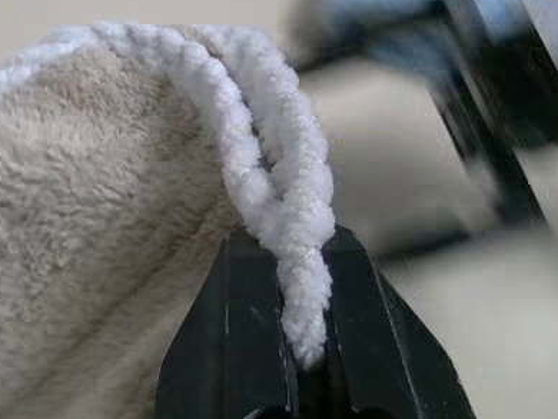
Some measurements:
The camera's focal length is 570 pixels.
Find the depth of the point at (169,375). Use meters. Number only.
0.061
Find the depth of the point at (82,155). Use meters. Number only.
0.098
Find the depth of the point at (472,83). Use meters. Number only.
0.180
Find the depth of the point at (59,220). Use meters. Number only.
0.095
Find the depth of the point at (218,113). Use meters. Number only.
0.093
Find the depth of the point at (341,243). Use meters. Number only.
0.077
